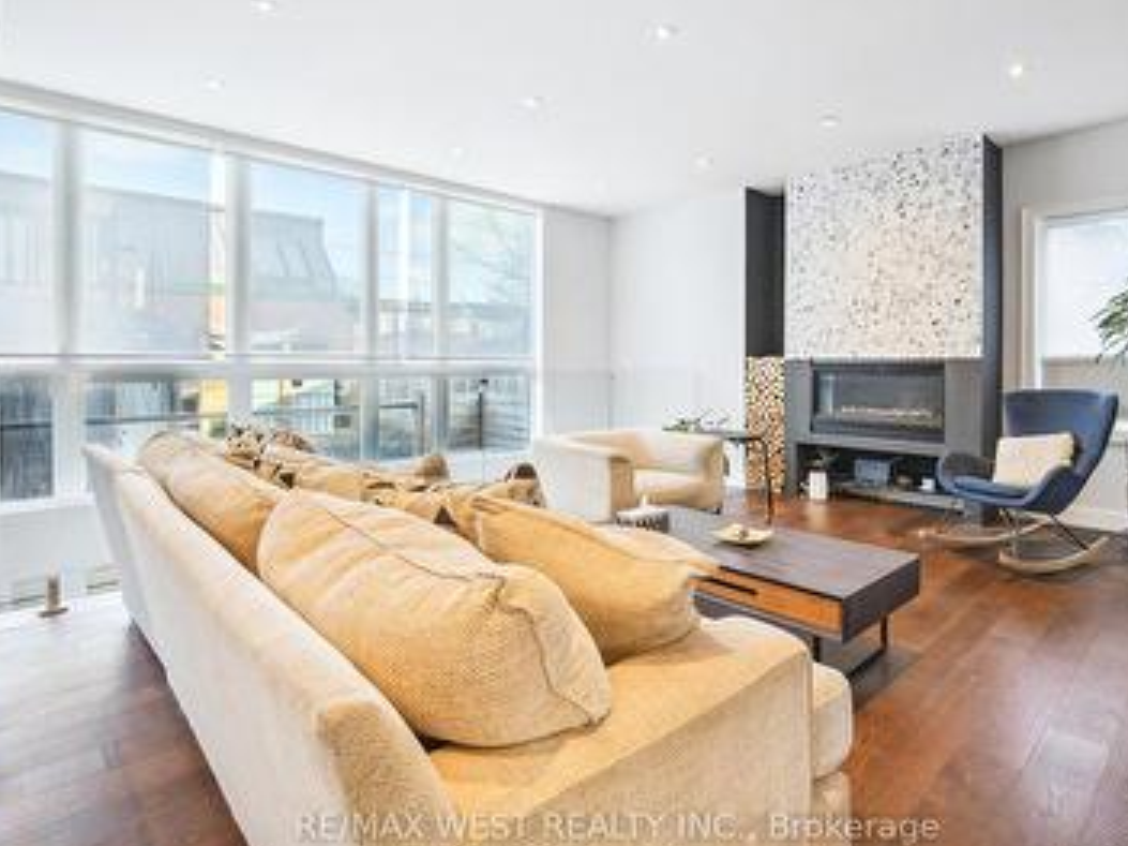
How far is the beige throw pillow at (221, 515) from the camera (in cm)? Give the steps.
Edge pixels: (165, 476), (263, 528)
Physical span ≈ 25.7 cm
Span in pixels = √((263 - 165)² + (528 - 476)²) = 111 px
Focal length ≈ 630 px
Distance = focal length × physical span / span in pixels = 630 × 25.7 / 111 = 145.9 cm
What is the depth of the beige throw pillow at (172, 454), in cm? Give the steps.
Edge pixels: (145, 472), (212, 441)
Physical span ≈ 24.8 cm
Span in pixels = √((212 - 145)² + (472 - 441)²) = 74 px
Distance = focal length × physical span / span in pixels = 630 × 24.8 / 74 = 211.1 cm
